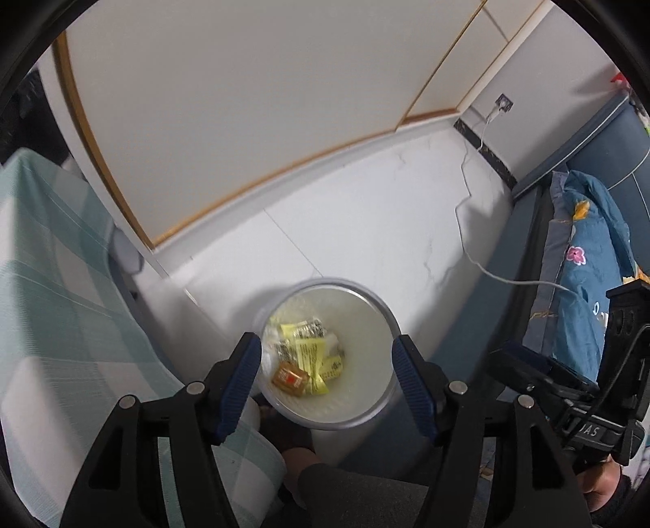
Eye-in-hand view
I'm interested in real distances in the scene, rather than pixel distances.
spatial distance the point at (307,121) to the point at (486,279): 26.1 inches
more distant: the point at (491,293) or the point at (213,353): the point at (491,293)
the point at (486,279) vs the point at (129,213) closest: the point at (129,213)
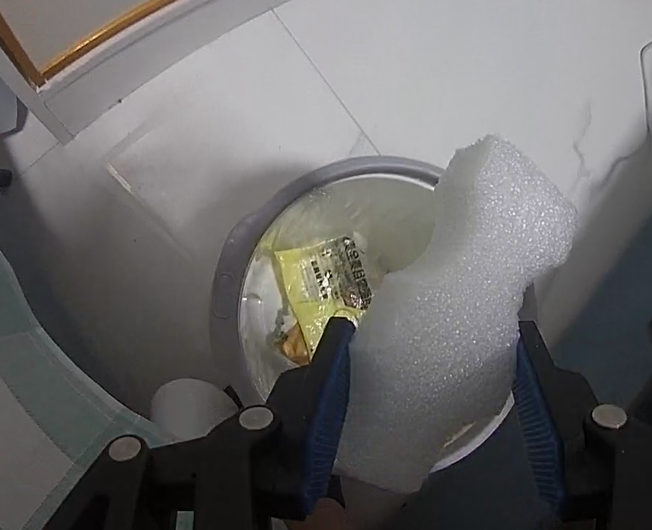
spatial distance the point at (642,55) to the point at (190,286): 34.1 inches
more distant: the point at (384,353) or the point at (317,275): the point at (317,275)
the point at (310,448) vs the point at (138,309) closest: the point at (310,448)
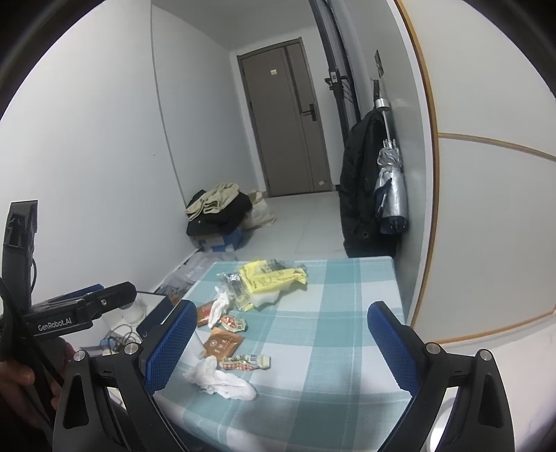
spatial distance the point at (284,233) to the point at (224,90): 69.4 inches
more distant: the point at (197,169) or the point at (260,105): the point at (260,105)
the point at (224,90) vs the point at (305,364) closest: the point at (305,364)
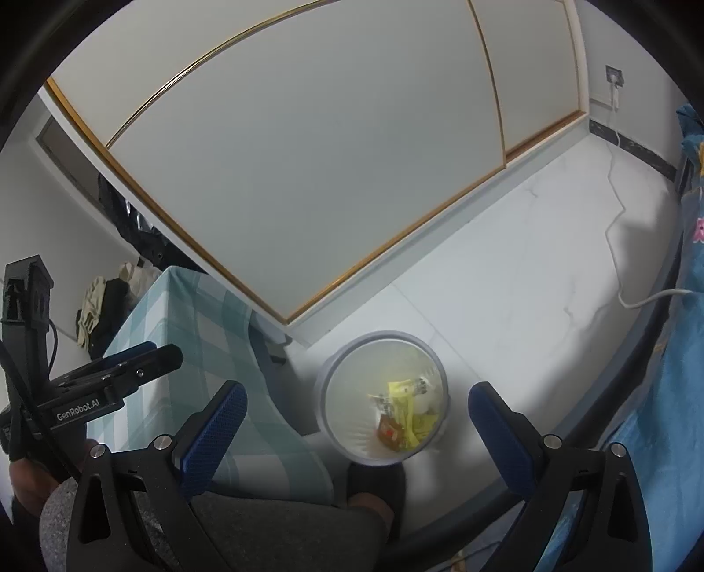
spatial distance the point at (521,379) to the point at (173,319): 26.1 inches
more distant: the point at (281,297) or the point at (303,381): the point at (303,381)
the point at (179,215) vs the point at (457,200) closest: the point at (179,215)
